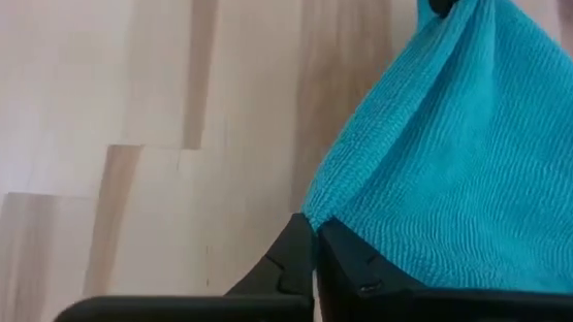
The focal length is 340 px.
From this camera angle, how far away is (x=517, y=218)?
0.138 meters

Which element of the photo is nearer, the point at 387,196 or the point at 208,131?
the point at 387,196

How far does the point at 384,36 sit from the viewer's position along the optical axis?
171mm

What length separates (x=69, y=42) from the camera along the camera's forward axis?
0.168 metres

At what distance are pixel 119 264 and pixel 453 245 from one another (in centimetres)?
14.0

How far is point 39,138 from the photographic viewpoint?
0.156m

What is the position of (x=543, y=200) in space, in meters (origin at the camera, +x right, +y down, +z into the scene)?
(0.105, 0.016, 0.139)

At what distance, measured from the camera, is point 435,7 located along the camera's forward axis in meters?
0.150

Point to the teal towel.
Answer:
(332, 214)

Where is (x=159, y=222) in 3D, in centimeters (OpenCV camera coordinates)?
(-5.8, 2.8, 14.9)

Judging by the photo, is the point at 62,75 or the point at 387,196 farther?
the point at 62,75

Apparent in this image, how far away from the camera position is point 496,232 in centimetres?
13.6

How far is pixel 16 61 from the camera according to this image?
0.542 feet

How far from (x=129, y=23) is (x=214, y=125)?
0.073 m

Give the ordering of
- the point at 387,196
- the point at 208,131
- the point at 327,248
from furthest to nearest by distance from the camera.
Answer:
the point at 208,131 → the point at 387,196 → the point at 327,248

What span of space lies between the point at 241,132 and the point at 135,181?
54 millimetres

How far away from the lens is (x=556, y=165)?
140 millimetres

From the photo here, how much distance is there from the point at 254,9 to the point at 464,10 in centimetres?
9.8
